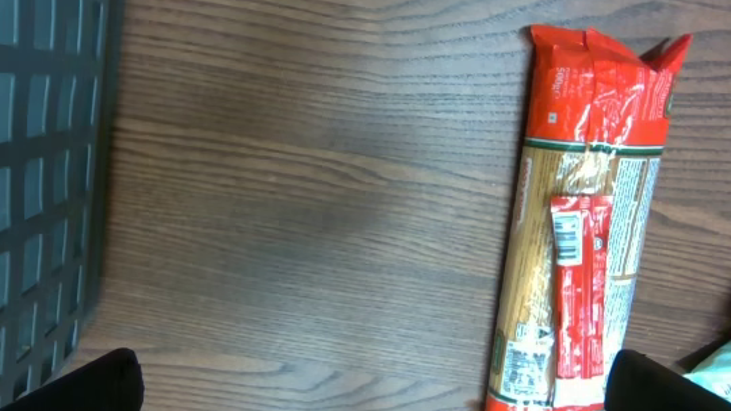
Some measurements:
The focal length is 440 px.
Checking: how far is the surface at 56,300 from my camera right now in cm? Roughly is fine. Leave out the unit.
24
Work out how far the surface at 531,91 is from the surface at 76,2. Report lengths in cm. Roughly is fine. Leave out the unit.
26
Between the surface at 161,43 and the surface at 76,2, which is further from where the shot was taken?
surface at 161,43
